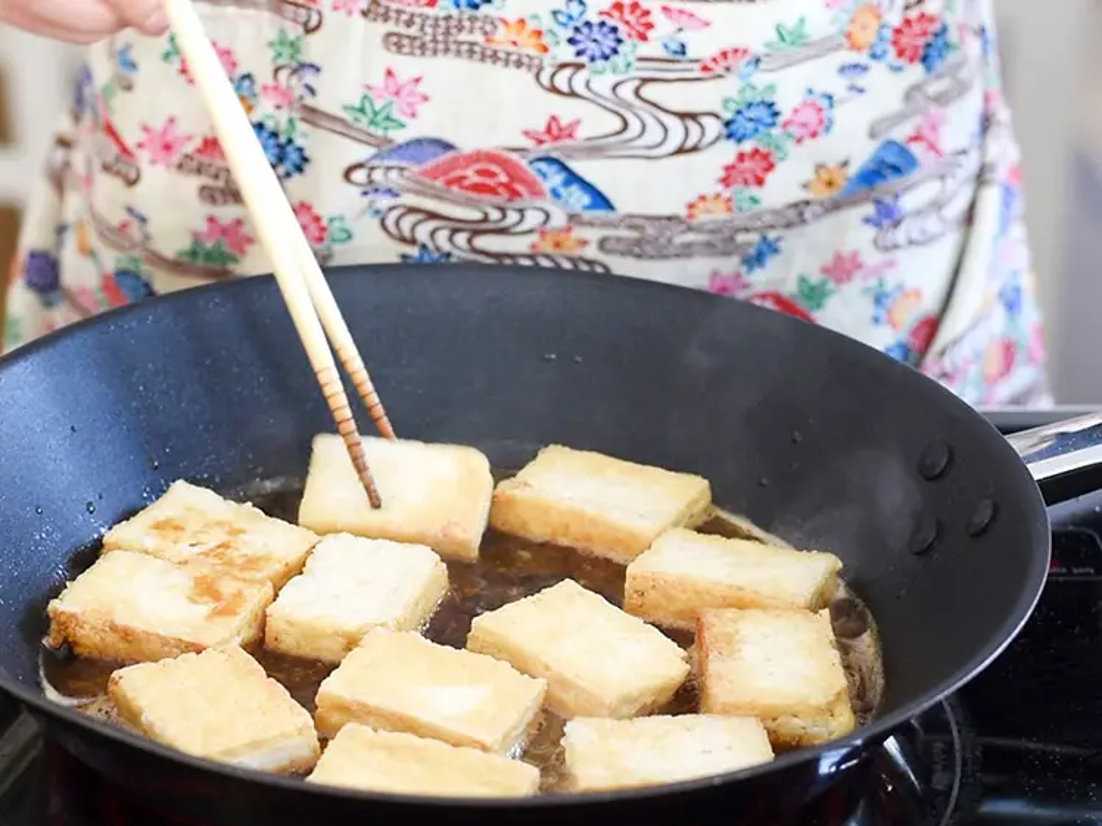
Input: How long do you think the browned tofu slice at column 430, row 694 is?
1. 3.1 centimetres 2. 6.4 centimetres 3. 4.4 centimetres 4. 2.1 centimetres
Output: 2
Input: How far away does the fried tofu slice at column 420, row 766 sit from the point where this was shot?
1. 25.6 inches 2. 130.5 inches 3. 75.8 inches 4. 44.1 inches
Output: 1
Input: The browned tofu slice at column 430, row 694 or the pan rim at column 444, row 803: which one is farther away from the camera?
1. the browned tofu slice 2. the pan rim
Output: 1
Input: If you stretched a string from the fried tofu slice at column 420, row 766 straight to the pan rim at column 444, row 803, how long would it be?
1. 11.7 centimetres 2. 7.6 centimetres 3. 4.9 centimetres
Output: 2
